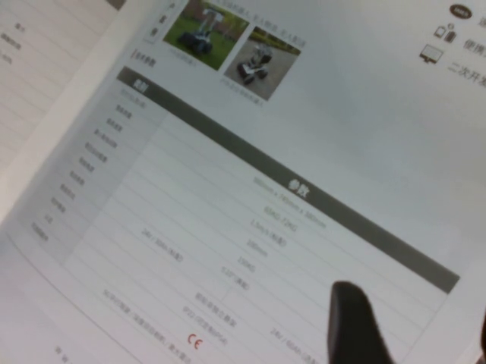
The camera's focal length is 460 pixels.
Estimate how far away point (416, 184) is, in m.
0.18
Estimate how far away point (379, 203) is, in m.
0.18
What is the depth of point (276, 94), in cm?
20.4
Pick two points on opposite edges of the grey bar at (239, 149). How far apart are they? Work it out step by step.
True span ~ 17.9 cm
Opposite edges: (119, 73), (454, 285)
Span in the image = sqrt((454 - 119)**2 + (285 - 73)**2) = 396 px
